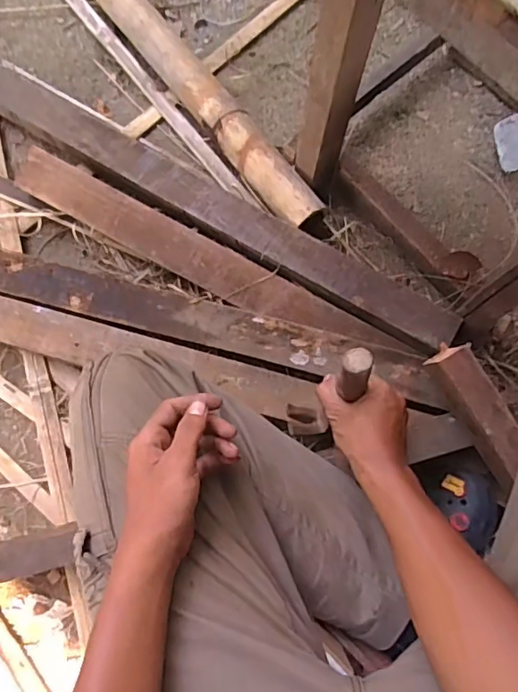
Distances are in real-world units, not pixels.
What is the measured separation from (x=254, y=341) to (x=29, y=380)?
1.042 feet

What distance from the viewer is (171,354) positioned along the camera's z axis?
26.92 inches

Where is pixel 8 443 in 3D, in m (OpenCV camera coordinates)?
(-0.339, 0.131, 0.721)

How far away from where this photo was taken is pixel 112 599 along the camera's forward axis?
364 mm

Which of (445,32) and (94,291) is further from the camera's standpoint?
(94,291)

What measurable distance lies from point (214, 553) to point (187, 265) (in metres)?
0.408

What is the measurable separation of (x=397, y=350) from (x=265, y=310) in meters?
0.184

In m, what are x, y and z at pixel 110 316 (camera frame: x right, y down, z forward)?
(-0.198, -0.040, 0.709)

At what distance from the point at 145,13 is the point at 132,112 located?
14.3 cm

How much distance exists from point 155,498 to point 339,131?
526 millimetres

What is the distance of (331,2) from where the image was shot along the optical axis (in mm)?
513

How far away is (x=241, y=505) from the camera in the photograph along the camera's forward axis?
0.489m

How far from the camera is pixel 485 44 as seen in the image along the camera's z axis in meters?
0.416

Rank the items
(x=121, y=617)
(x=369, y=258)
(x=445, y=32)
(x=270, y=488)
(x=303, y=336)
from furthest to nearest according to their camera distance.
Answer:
1. (x=369, y=258)
2. (x=303, y=336)
3. (x=270, y=488)
4. (x=445, y=32)
5. (x=121, y=617)

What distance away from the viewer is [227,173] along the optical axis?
0.811m

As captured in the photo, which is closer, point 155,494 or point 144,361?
point 155,494

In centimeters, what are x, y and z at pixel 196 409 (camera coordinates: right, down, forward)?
(-5.1, 5.2, 43.7)

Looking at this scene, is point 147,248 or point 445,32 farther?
point 147,248

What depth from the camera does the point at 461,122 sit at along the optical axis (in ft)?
2.858

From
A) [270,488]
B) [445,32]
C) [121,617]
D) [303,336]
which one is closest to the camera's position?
[121,617]

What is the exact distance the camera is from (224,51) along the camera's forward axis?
34.23 inches

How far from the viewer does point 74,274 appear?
0.710m

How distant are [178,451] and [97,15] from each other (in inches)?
31.77
